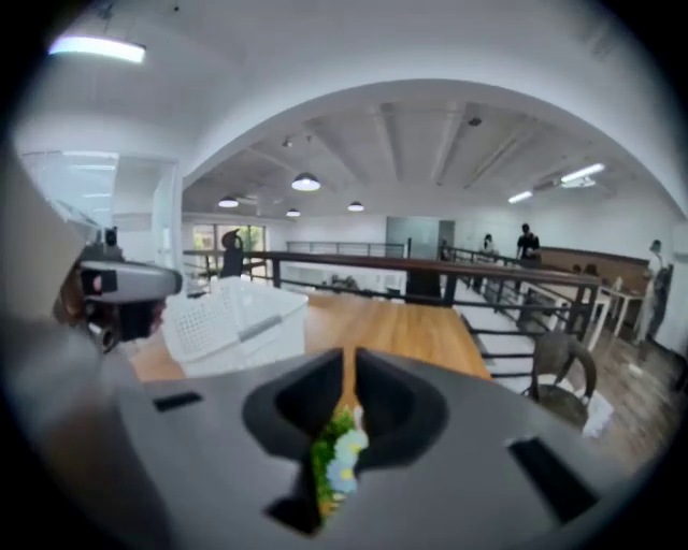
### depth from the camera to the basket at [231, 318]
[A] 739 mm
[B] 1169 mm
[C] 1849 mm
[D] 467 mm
D

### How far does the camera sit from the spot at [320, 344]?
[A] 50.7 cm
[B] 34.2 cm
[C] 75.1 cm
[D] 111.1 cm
A

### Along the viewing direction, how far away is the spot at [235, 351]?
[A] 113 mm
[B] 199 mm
B

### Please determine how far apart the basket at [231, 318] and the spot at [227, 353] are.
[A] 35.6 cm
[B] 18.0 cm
A

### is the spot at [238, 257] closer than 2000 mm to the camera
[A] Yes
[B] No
A

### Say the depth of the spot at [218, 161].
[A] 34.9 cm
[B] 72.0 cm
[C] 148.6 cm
C

